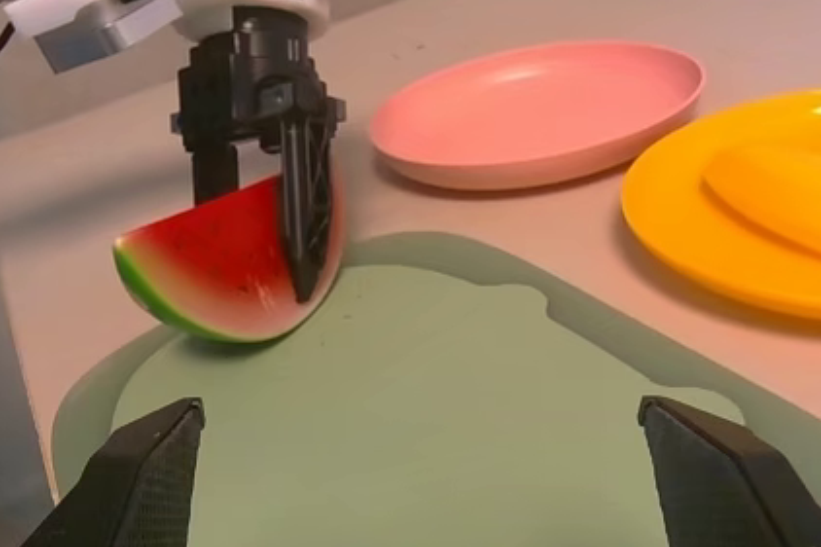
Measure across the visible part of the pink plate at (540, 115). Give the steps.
True size ≈ 18.3 cm
Edge pixels: (375, 143), (701, 89)
Apparent size = sqrt((701 - 375)^2 + (143 - 89)^2) = 330 px
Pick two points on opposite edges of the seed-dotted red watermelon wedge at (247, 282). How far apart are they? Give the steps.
True size ≈ 6.1 cm
Edge pixels: (216, 201), (269, 339)
Apparent size = sqrt((269 - 216)^2 + (339 - 201)^2) = 148 px
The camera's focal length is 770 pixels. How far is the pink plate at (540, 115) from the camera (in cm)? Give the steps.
Depth = focal length * true size / apparent size = 770 * 18.3 / 330 = 42.7 cm
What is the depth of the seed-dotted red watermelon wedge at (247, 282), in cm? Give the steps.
Depth = focal length * true size / apparent size = 770 * 6.1 / 148 = 31.7 cm
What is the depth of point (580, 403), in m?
0.26
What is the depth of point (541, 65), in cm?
50.5
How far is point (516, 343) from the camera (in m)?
0.30
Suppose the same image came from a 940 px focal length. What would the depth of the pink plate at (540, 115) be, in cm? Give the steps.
Depth = focal length * true size / apparent size = 940 * 18.3 / 330 = 52.1 cm
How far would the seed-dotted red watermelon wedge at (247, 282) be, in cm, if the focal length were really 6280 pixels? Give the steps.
Depth = focal length * true size / apparent size = 6280 * 6.1 / 148 = 258.8 cm
